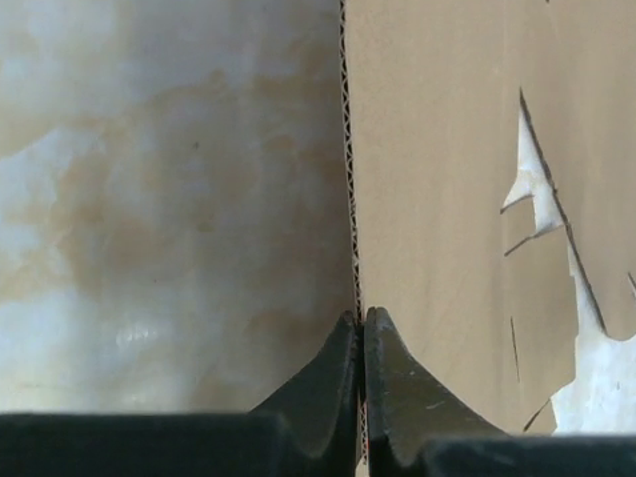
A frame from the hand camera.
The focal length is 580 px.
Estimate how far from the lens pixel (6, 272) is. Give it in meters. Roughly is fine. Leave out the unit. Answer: 0.17
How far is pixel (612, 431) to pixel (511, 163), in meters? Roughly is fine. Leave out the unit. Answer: 0.31
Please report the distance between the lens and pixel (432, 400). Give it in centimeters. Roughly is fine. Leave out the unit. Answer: 9
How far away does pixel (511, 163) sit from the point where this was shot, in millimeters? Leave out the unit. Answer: 338
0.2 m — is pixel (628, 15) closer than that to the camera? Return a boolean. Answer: False
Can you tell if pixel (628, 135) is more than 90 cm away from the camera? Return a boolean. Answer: False
